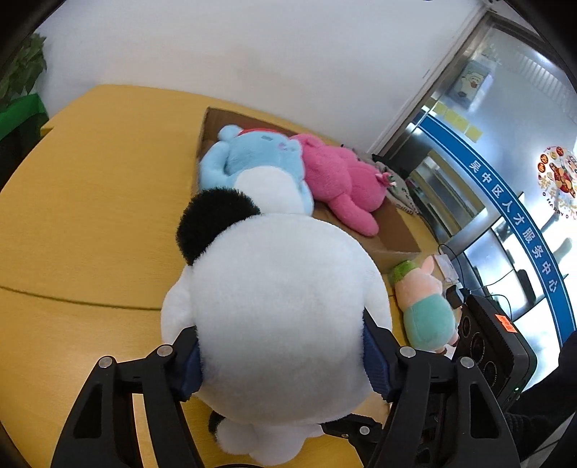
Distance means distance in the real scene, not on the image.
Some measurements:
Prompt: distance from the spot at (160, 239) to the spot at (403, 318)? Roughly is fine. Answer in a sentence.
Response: distance from the spot at (160, 239) to the spot at (403, 318) is roughly 41 cm

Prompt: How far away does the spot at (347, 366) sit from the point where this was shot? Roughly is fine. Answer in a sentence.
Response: The image puts the spot at (347, 366) at a depth of 8 cm.

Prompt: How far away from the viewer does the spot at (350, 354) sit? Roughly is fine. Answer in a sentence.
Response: The spot at (350, 354) has a depth from the camera of 8 cm.

